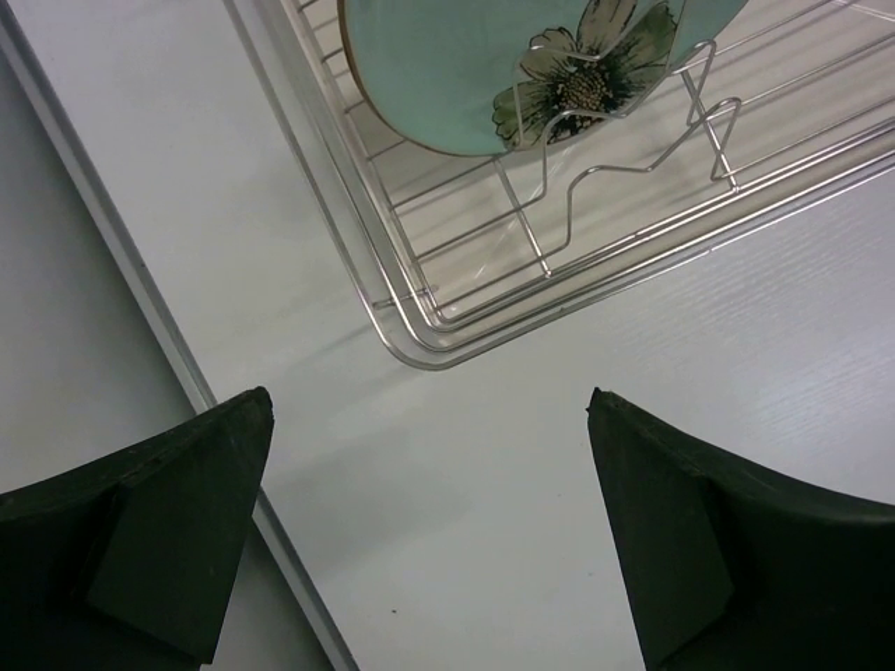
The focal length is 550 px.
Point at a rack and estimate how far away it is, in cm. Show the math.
Location: (467, 252)
Opposite edges: (312, 184), (853, 184)
Size in the image = 853 - 312 = 541 px
Physical size: about 33.5 cm
Distance = focal length * physical size / size in the image = 550 * 33.5 / 541 = 34.1 cm
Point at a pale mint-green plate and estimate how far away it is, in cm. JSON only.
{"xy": [437, 63], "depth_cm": 22.4}
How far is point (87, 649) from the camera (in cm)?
7.7
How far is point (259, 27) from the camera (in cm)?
34.1
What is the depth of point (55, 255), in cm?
40.4
